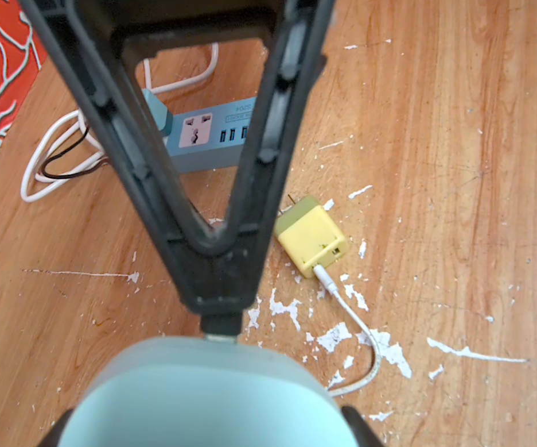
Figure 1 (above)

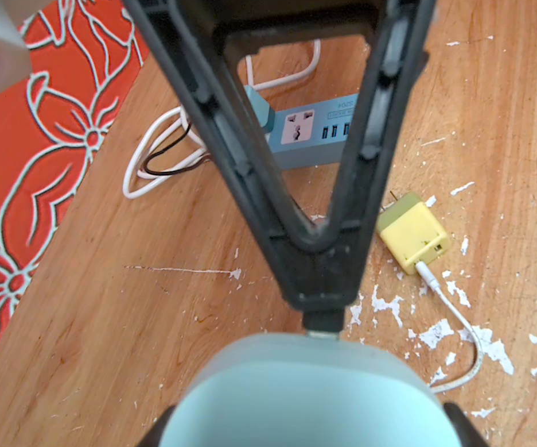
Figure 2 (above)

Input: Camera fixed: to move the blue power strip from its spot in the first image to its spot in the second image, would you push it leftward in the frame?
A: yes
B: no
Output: B: no
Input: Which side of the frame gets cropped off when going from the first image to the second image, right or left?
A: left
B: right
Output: B: right
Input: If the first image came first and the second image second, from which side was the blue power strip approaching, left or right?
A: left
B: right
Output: A: left
